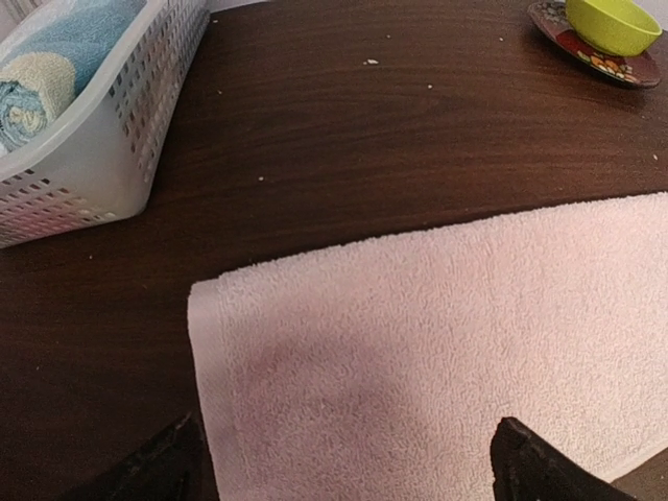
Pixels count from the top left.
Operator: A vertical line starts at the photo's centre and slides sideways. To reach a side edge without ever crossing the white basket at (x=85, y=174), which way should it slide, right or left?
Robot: Right.
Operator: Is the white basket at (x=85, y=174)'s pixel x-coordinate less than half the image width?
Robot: Yes.
